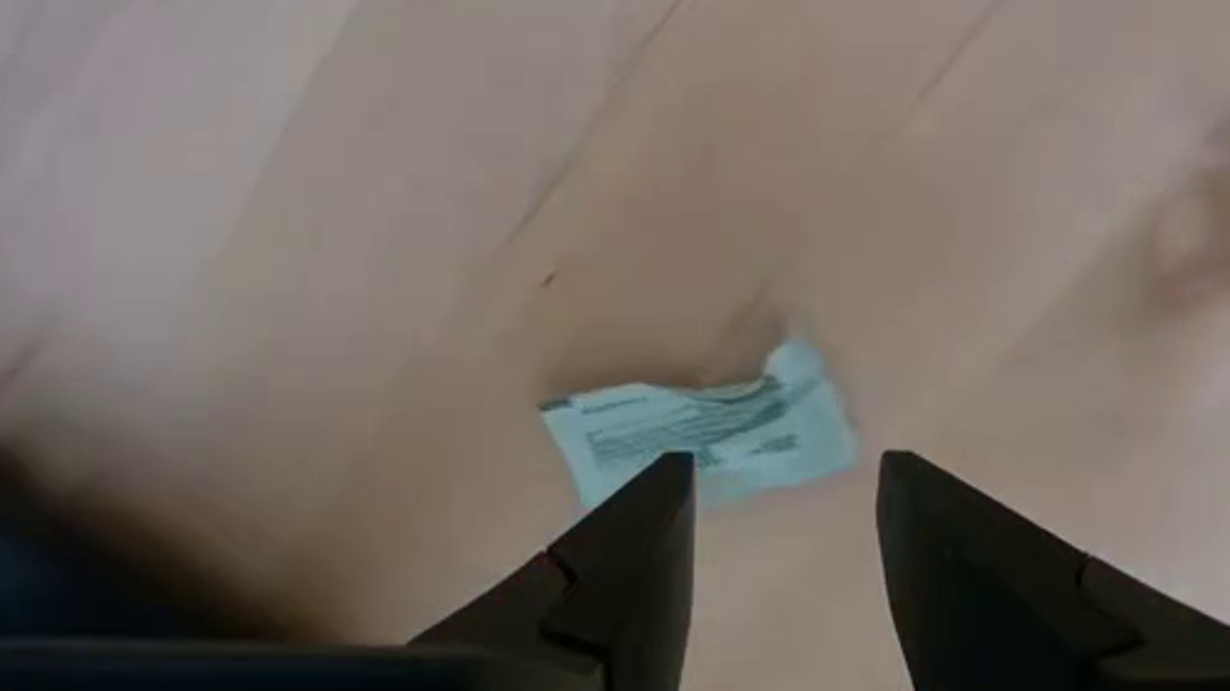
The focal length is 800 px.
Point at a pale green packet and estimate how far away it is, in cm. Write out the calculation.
Position in the image: (766, 436)
Endpoints: (571, 468), (840, 400)
Span in the image = √((840 − 571)² + (468 − 400)²) = 277 px
Actual span ≈ 5.9 cm
Depth = focal length × actual span / span in the image = 800 × 5.9 / 277 = 17.0 cm
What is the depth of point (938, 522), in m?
0.079
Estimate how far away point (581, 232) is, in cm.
15.8
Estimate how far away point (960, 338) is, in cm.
16.3
